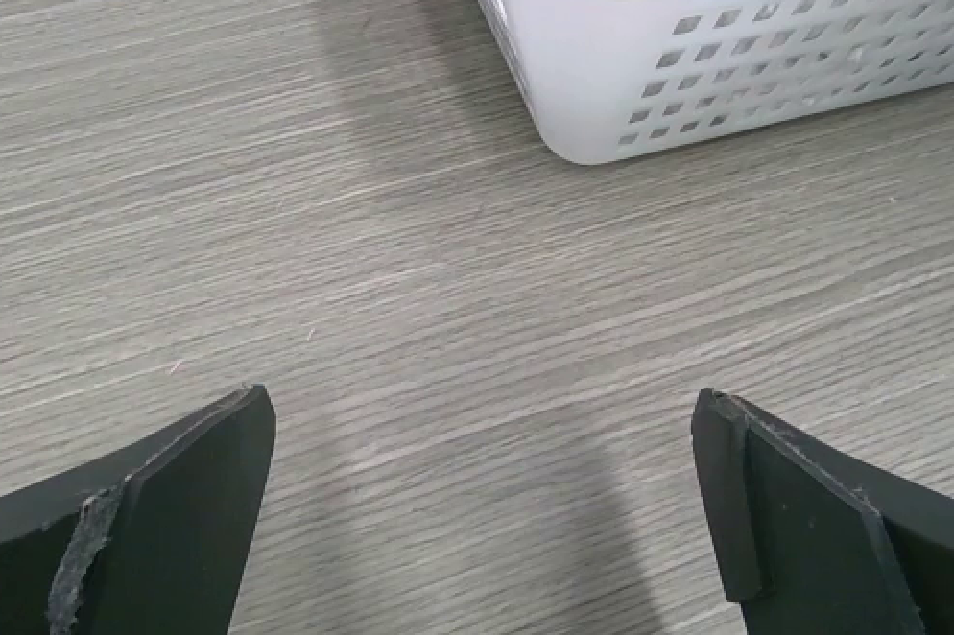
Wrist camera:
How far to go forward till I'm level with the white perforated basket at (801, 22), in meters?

0.093 meters

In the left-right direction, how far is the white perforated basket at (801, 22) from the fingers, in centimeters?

right 7.7 centimeters

